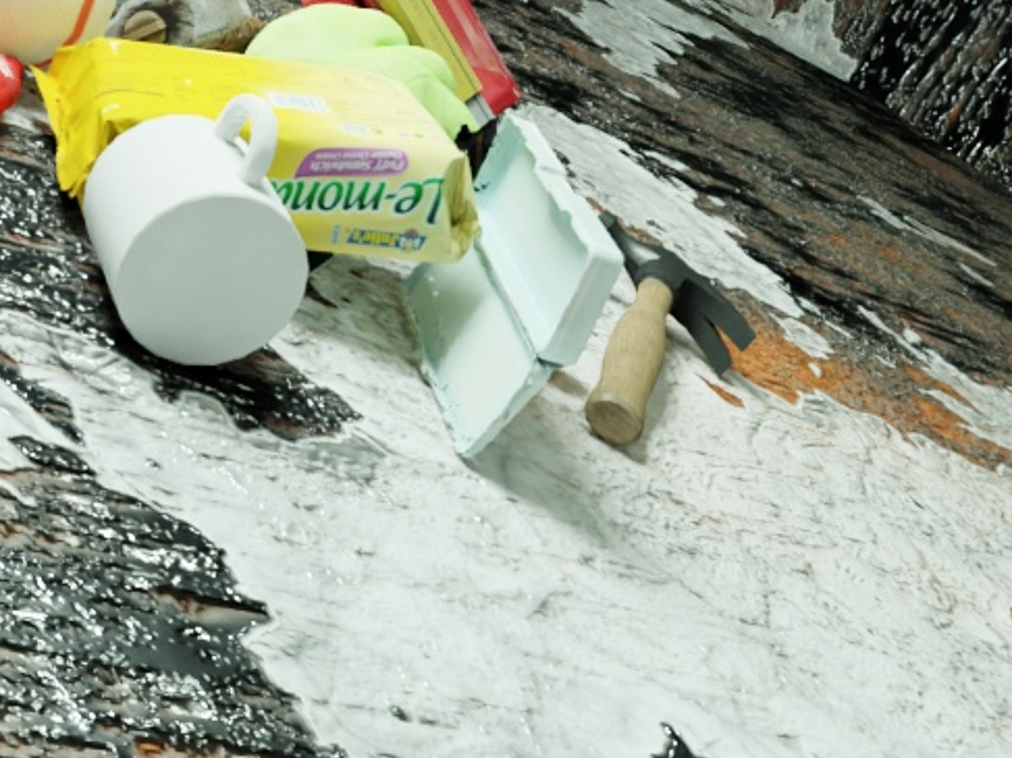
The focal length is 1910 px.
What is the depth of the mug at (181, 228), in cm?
91.4
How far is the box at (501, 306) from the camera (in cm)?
102.8
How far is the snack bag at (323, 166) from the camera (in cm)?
106.6
